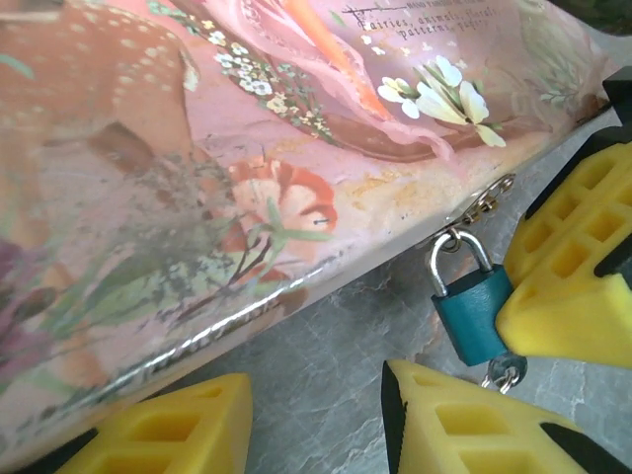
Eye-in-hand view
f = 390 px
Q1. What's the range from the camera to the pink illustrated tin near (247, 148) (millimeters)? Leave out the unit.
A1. 70

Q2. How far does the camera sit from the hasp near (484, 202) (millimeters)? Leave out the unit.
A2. 103

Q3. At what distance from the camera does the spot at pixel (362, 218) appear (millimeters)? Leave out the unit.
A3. 73

